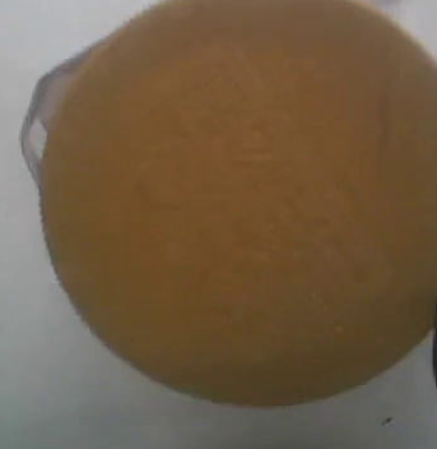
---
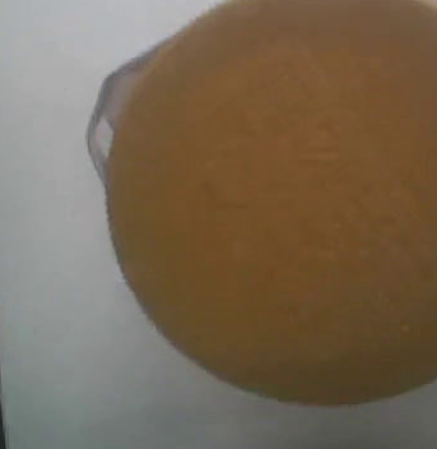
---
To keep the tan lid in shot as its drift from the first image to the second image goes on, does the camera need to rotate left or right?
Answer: Right.
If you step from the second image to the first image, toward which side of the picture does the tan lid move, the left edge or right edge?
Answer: Left edge.
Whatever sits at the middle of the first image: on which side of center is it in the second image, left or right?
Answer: Right.
